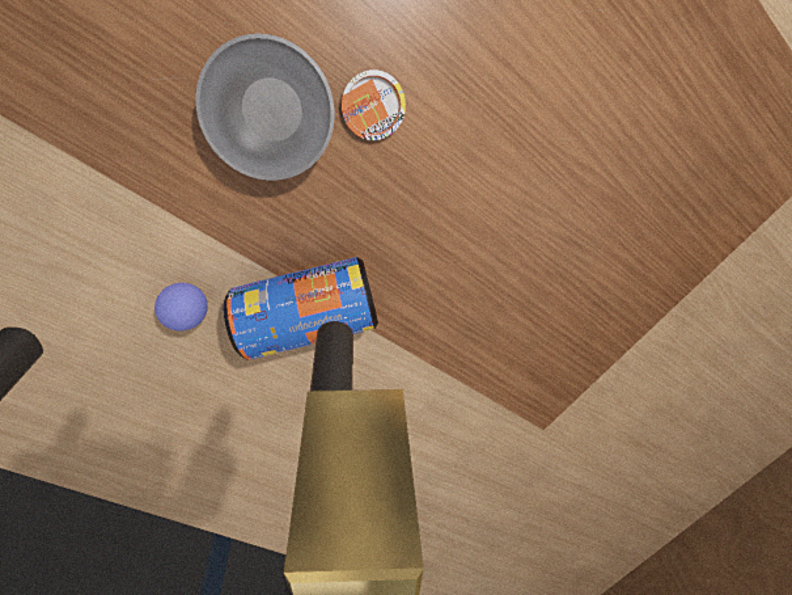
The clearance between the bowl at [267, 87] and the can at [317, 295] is 3 in.
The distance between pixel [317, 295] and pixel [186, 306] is 4 in.
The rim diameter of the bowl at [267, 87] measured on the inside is 4 in.
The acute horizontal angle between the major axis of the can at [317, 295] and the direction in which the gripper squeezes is 12 degrees.
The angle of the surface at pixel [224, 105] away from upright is 45 degrees.
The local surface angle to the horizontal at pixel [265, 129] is 0 degrees.
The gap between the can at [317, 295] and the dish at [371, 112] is 4 in.
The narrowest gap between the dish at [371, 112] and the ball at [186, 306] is 8 in.
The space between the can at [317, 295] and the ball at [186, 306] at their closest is 1 in.
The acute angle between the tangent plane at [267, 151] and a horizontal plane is 39 degrees.
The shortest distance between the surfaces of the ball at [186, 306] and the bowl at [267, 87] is 5 in.
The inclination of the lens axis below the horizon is 62 degrees.
